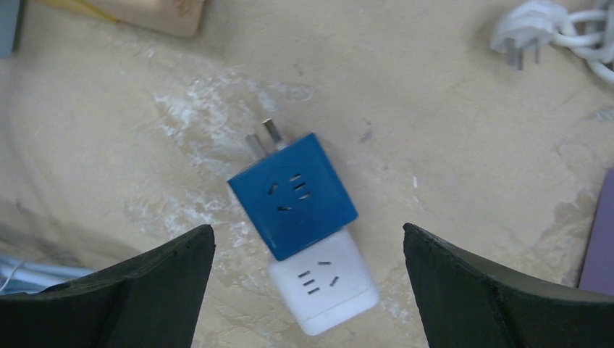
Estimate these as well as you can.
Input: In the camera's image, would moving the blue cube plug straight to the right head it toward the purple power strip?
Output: yes
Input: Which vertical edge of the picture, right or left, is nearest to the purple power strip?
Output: right
